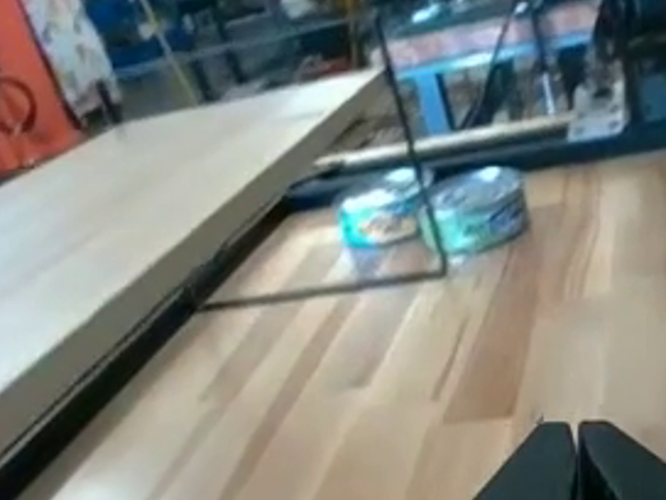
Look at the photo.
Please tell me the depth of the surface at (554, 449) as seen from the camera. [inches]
That's 4 inches.
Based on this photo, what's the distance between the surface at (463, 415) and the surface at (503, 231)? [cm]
Close to 22 centimeters.
